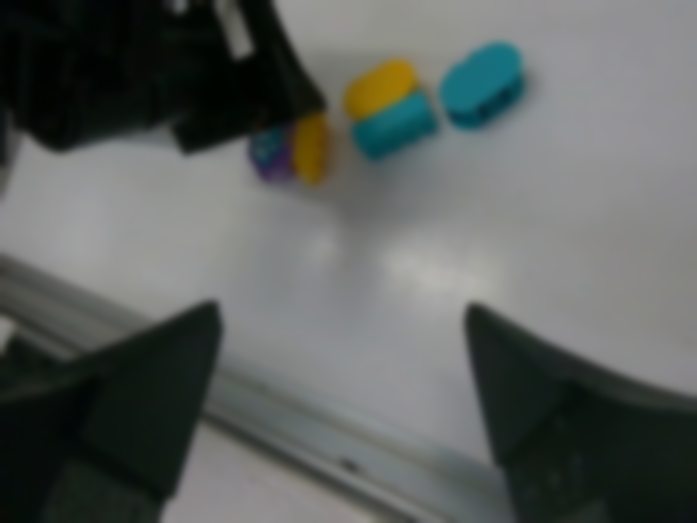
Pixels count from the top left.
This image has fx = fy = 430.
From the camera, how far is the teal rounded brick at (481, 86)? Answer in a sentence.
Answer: The teal rounded brick at (481, 86) has a depth from the camera of 31 cm.
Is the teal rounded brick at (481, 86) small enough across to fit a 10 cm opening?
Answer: yep
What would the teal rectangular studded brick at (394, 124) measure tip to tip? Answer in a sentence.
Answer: A ruler laid along the teal rectangular studded brick at (394, 124) would read about 6 cm.
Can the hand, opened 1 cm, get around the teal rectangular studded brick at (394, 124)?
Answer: nope
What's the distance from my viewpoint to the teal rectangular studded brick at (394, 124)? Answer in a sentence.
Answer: The range from the camera to the teal rectangular studded brick at (394, 124) is 33 cm.
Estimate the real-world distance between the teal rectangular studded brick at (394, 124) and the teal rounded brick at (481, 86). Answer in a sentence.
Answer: The teal rectangular studded brick at (394, 124) and the teal rounded brick at (481, 86) sit about 7 cm from each other.
